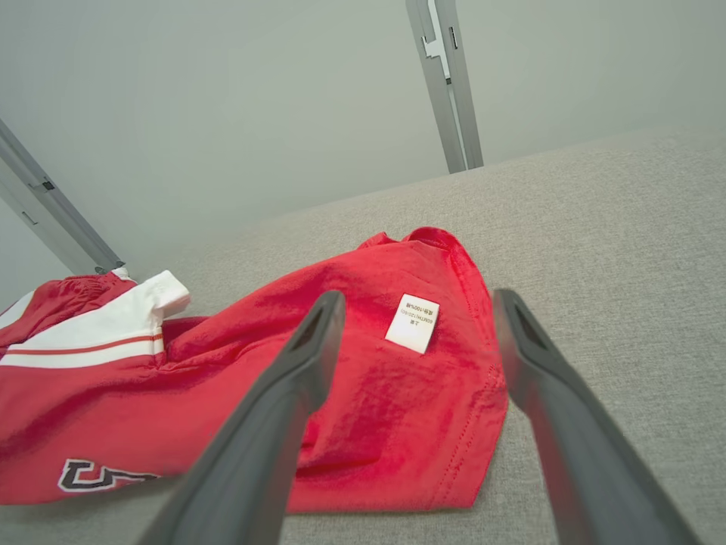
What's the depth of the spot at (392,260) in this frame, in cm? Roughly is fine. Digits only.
26
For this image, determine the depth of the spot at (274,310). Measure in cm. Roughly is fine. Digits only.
28
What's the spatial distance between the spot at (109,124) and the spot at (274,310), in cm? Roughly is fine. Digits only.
85
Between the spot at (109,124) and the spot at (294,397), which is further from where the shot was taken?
spot at (109,124)
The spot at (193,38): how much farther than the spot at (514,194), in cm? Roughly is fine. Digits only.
36
